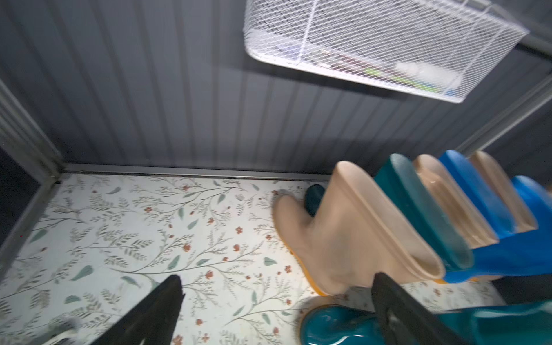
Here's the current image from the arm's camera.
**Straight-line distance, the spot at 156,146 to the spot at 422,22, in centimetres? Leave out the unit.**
56.7

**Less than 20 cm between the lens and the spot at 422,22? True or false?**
false

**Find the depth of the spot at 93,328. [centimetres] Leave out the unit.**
31.4

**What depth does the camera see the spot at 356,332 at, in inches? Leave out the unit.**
13.1

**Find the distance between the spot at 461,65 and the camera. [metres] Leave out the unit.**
0.317

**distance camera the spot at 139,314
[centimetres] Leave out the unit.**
6.8

